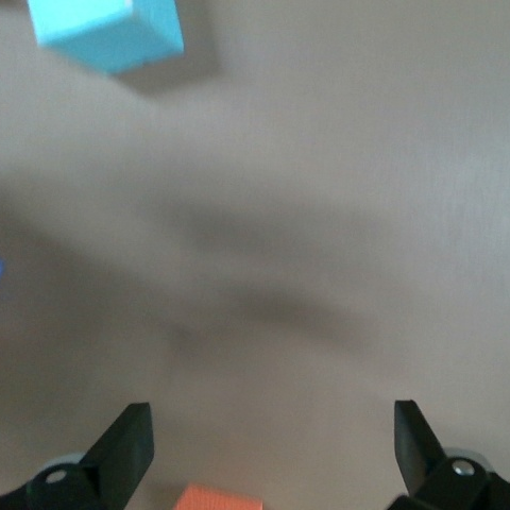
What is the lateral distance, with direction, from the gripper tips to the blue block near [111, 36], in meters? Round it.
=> left by 0.10 m
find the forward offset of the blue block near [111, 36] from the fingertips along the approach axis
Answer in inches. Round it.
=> 4 in
